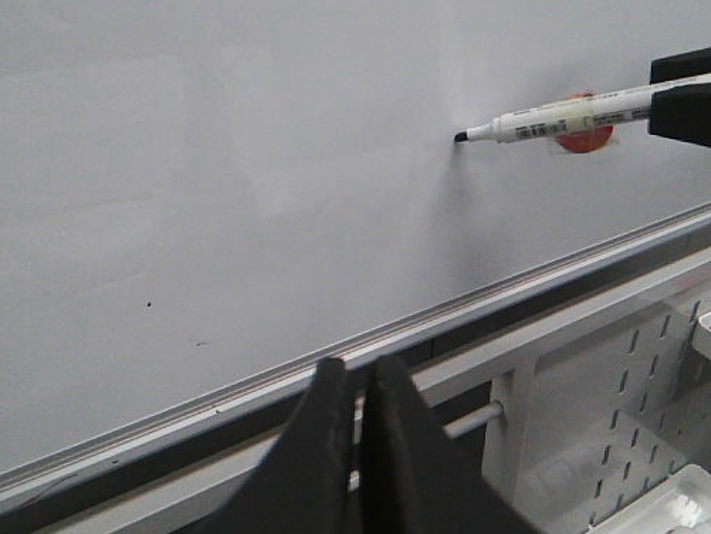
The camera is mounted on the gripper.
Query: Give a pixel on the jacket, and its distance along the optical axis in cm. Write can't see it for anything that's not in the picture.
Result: can't see it
Query: Do you have the whiteboard in sight? True or false?
Result: True
